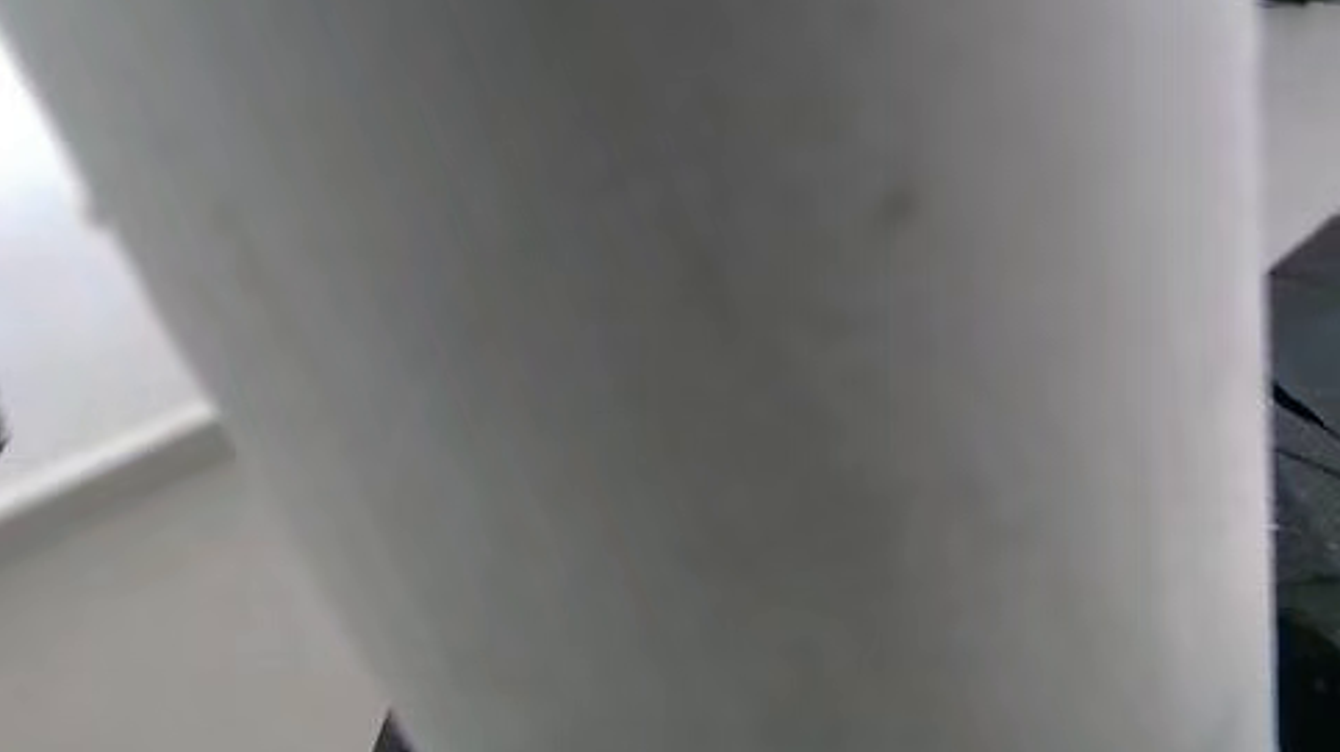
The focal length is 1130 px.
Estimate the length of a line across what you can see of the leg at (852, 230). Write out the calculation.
Physical span ≈ 5.9 cm
Opposite edges: (115, 230), (1258, 230)
Apparent span = 1258 - 115 = 1143 px
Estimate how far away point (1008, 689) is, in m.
0.061
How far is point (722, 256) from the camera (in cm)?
5.0
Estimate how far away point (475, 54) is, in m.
0.047
